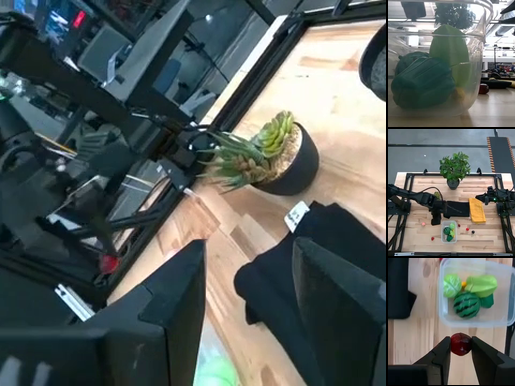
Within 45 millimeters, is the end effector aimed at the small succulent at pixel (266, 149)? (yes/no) no
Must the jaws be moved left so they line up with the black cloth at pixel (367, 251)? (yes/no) no
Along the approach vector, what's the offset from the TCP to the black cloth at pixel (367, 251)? 207 millimeters
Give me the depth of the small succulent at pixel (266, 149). 452 millimeters
